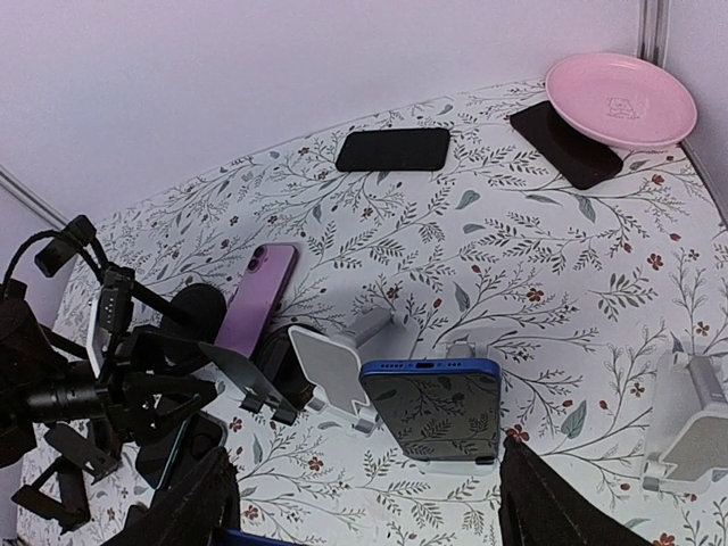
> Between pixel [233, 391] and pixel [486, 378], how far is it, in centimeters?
31 cm
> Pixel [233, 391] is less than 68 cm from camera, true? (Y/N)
Y
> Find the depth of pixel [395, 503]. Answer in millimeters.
284 mm
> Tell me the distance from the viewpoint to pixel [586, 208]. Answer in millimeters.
349 mm
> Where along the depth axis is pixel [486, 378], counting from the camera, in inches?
7 in
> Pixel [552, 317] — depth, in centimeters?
31 cm
